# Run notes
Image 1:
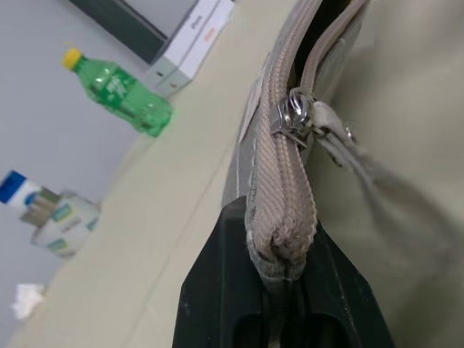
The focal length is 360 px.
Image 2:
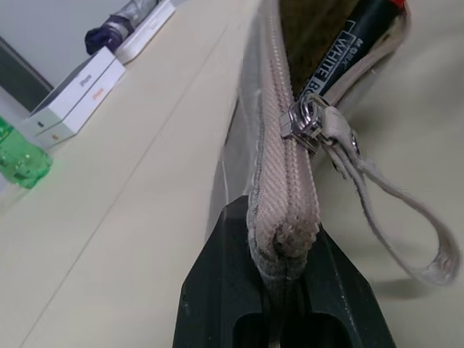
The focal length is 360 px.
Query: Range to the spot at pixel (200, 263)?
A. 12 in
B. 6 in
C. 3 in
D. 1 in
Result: C.
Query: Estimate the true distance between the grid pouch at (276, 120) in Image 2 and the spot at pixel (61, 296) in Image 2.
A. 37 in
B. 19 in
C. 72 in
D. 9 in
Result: D.
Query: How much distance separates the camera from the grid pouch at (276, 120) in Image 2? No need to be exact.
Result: 3 in
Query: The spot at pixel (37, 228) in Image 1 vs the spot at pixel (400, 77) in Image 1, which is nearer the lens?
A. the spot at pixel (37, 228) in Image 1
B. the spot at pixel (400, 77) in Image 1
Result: B.
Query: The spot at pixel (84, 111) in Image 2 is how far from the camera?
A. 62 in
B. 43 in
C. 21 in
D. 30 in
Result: C.
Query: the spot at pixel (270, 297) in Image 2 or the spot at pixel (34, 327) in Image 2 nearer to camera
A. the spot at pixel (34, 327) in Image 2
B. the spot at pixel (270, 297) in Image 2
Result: B.
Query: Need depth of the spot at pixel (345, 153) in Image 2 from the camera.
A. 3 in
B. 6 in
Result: A.
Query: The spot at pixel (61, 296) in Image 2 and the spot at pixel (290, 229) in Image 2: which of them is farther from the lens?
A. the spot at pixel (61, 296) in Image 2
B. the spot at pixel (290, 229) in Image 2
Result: A.
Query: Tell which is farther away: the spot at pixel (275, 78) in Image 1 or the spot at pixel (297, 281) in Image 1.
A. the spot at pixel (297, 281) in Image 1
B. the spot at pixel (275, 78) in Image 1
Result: B.
